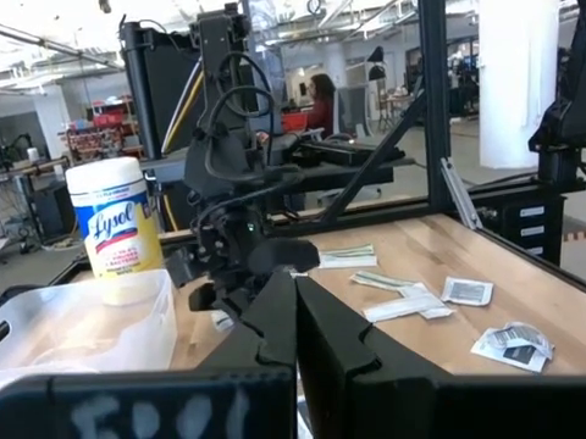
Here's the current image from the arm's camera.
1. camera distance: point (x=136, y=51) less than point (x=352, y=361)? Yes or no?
No.
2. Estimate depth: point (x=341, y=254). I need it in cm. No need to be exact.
63cm.
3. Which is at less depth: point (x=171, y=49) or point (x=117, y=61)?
Point (x=171, y=49).
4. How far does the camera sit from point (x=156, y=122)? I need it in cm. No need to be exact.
130cm.
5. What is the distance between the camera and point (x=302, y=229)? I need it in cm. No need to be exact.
76cm.
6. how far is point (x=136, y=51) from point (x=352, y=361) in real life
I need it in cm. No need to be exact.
135cm.
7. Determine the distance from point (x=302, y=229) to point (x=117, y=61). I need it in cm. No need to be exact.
532cm.
